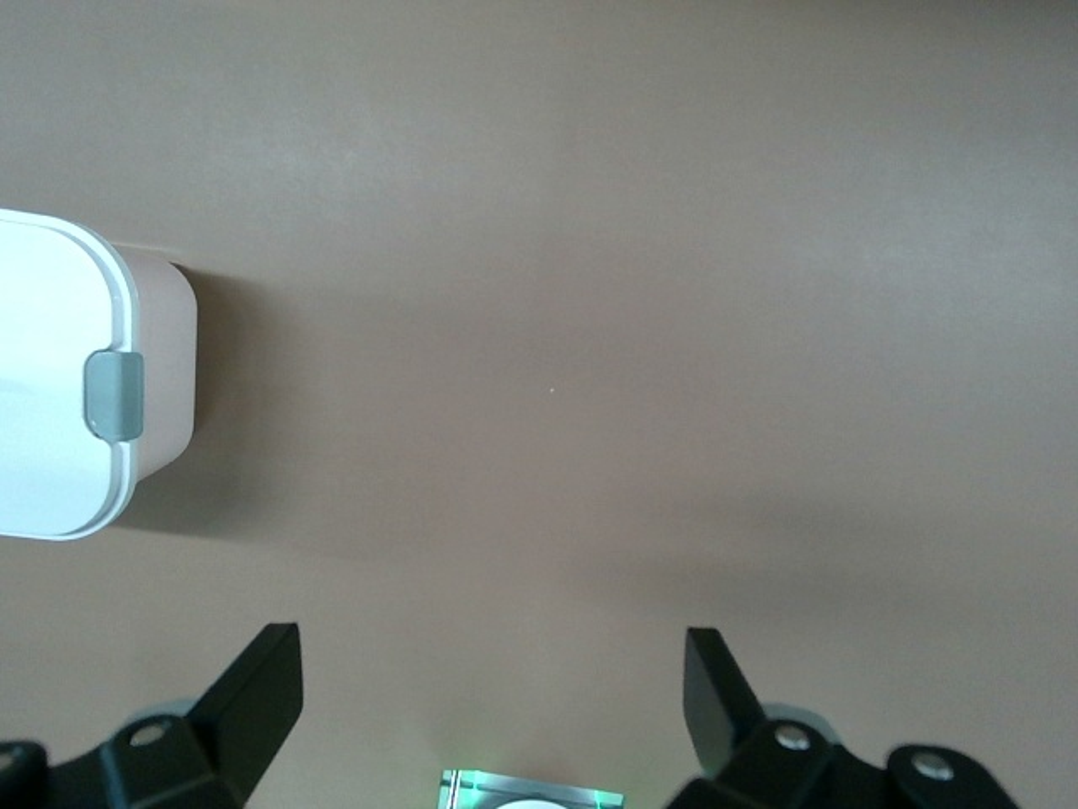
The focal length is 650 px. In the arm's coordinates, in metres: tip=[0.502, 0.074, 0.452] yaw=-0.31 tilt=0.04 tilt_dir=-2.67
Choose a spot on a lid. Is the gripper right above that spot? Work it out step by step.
Lid: at (69, 302)
Spot straight below the gripper: (541, 400)
Gap right in the image ≈ -0.323 m
Gap up in the image ≈ 0.095 m
Image right, in the arm's axes = (cos(yaw), sin(yaw)) = (cos(-0.31), sin(-0.31)) = (0.952, -0.305)
Image up, in the arm's axes = (-sin(yaw), cos(yaw)) = (0.305, 0.952)
Move = gap right × image right + gap up × image up = -0.323 × (0.952, -0.305) + 0.095 × (0.305, 0.952) = (-0.279, 0.189) m
Goal = tip + move = (0.502, 0.074) + (-0.279, 0.189) = (0.223, 0.263) m
Distance to move = √((-0.279)² + 0.189²) = 0.337 m
Lined up (within 0.02 m)? 0.337 ≥ 0.02, so no
